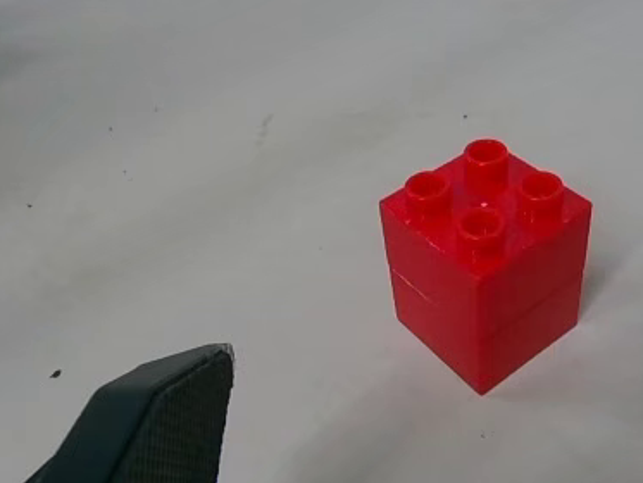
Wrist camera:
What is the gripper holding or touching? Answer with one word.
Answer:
Nothing
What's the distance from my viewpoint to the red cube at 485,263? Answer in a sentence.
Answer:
The camera sees the red cube at 485,263 at a depth of 12.4 centimeters.
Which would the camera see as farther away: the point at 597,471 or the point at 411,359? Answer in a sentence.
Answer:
Between the point at 597,471 and the point at 411,359, the object deeper in the scene is the point at 411,359.
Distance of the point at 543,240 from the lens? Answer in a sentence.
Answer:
The point at 543,240 has a depth from the camera of 12.7 centimeters.
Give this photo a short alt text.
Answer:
Red toy bricks on pale surface
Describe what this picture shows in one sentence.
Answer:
Two red studded toy bricks are stacked on a pale surface with small dark specks, and a dark gripper finger shows at the lower left.
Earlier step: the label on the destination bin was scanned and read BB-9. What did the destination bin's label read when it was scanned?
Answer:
BB-9
